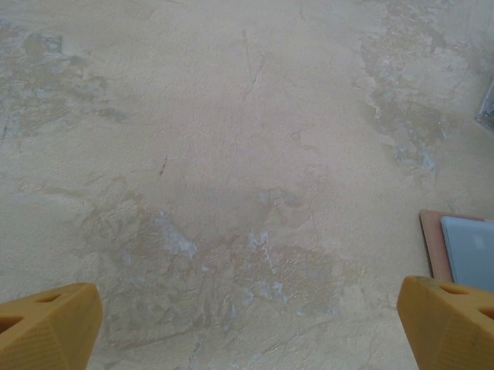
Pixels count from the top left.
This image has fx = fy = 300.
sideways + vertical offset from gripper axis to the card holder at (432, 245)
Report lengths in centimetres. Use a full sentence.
The gripper should go 14.0 cm to the right and 6.9 cm down.
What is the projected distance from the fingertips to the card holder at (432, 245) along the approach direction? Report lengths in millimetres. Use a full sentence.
Moving straight along its axis, the tool tip reaches the level of the card holder at (432, 245) after 113 mm.
